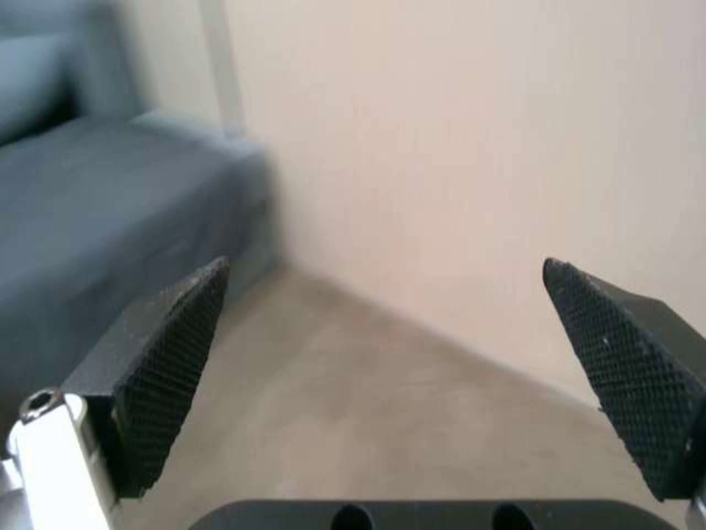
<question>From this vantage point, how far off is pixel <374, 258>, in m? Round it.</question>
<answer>I'd say 0.89m.</answer>
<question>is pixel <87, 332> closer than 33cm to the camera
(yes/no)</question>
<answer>no</answer>
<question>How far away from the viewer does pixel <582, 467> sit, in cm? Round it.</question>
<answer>63cm.</answer>
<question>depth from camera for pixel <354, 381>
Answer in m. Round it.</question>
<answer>0.79m from the camera.</answer>
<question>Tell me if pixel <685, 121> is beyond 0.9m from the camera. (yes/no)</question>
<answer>no</answer>
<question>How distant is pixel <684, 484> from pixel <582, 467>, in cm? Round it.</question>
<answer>Roughly 69cm in a straight line.</answer>
